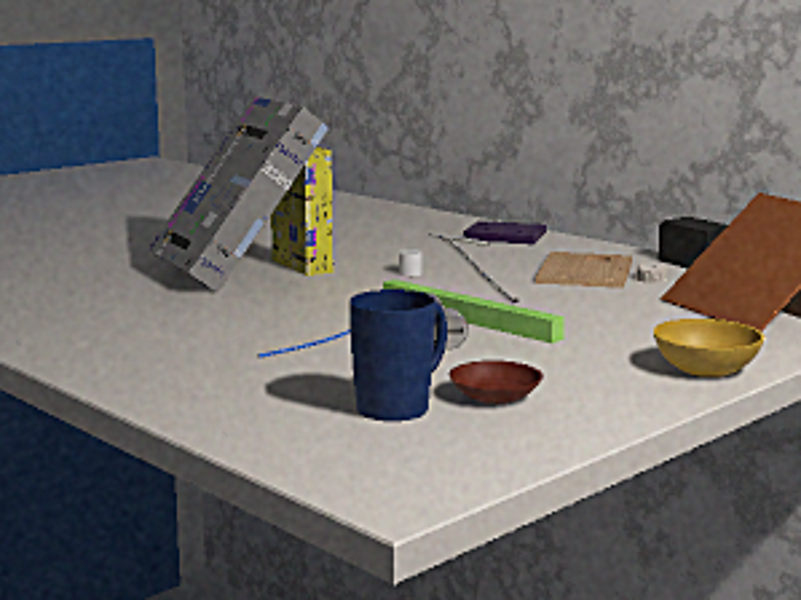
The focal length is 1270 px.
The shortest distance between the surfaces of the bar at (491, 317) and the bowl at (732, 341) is 0.10 m.
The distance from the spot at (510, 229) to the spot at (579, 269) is 0.23 m.
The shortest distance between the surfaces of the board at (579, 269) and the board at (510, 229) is 0.08 m.
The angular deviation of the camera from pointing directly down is 75°.
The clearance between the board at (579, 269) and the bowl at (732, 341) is 0.26 m.
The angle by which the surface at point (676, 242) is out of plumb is 1°.
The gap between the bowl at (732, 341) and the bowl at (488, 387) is 0.12 m.
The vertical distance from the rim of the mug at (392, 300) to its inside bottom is 0.09 m.
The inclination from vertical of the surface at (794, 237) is 51°.
